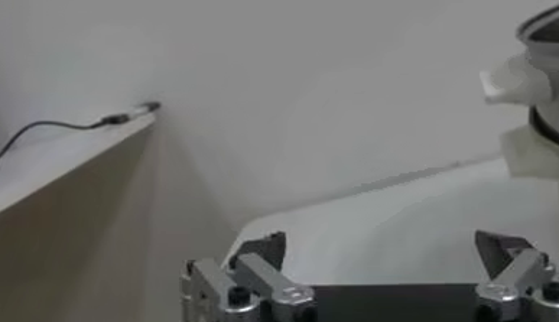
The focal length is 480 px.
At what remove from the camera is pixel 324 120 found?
714 mm

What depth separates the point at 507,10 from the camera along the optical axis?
0.59 meters

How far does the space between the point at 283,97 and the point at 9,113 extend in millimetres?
455

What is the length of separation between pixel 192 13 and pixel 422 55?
33.7 centimetres

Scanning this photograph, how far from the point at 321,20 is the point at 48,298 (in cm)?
72.4

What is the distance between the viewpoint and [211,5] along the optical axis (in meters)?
0.69

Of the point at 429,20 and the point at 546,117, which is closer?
the point at 546,117

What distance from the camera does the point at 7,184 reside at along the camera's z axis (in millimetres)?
550

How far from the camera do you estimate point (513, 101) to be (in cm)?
30.6

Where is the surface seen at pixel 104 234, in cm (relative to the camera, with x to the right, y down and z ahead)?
(-29.5, 12.5, 88.6)

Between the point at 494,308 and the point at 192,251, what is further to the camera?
the point at 192,251

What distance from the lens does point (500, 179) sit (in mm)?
601

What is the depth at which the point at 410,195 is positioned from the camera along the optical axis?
657mm

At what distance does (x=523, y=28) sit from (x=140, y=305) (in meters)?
0.81

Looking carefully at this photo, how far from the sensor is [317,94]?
2.302 ft

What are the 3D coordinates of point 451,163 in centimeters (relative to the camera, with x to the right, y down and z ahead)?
(26.0, 0.5, 69.2)

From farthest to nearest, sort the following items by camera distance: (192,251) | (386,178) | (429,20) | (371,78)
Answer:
1. (192,251)
2. (386,178)
3. (371,78)
4. (429,20)

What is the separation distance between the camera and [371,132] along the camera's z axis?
2.308 feet

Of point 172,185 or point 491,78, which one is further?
point 172,185

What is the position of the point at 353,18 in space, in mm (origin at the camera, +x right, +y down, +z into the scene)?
(103, -201, 648)

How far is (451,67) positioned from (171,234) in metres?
0.54

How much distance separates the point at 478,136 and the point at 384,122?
14.1 centimetres

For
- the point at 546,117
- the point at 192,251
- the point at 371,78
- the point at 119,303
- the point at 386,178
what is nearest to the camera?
the point at 546,117
